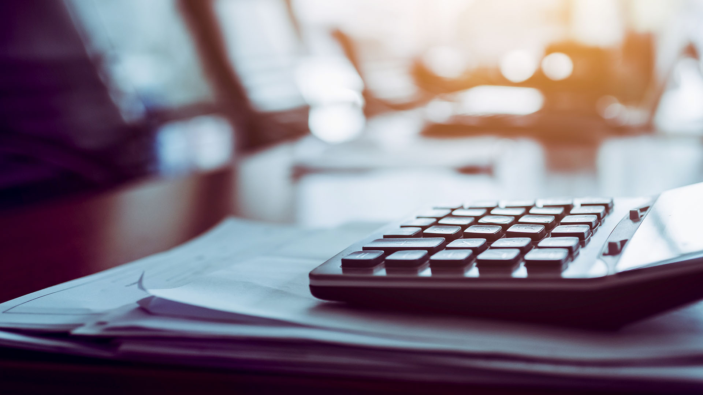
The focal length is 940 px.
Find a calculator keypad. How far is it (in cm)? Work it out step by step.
Location: (487, 237)
Edge pixels: (342, 259), (607, 214)
Size in pixels = sqrt((607 - 342)^2 + (259 - 214)^2) = 269 px
Physical size ≈ 9.5 cm
Distance from the camera = focal length * physical size / size in pixels = 940 * 9.5 / 269 = 33.2 cm
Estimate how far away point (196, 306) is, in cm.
31.2
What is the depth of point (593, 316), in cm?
28.1
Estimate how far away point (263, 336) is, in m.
0.290
